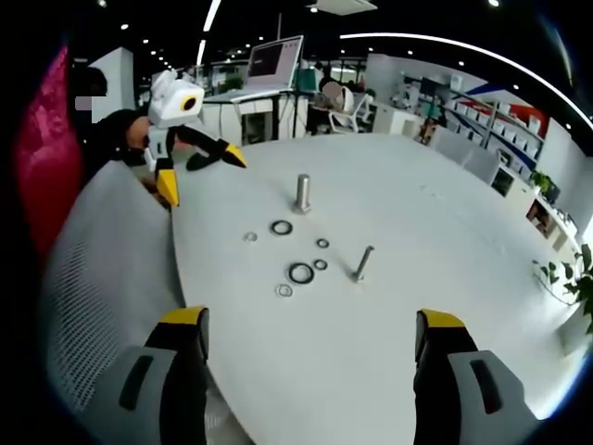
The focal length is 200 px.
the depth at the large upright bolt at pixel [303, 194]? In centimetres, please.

Somewhere near 31.5 centimetres.

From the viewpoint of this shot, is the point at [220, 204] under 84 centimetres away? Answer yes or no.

Yes

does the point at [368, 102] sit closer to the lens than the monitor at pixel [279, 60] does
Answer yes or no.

No

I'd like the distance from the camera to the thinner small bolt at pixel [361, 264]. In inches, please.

That's 8.8 inches.

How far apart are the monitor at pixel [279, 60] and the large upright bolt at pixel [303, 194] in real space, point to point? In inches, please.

About 26.0 inches apart.

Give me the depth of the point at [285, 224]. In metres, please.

I'd estimate 0.311 metres.

